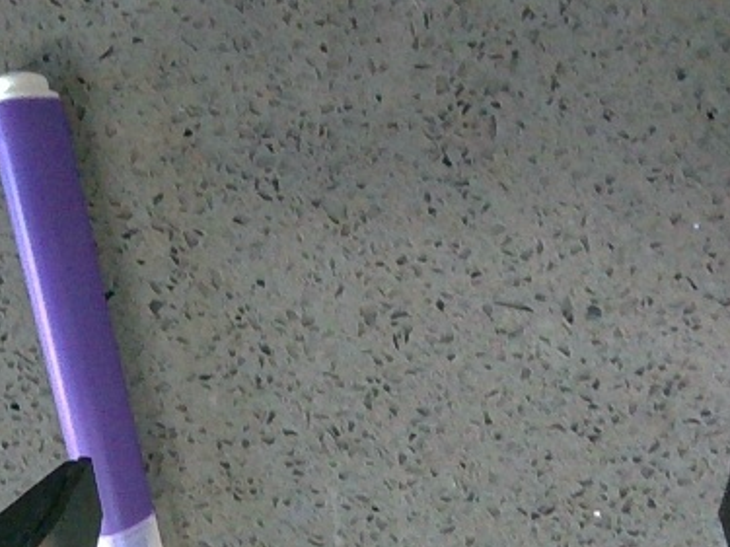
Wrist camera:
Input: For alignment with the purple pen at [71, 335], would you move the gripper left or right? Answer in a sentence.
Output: For the purple pen at [71, 335], it's left.
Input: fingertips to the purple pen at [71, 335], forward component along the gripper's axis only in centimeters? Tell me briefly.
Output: 6.2 cm more.
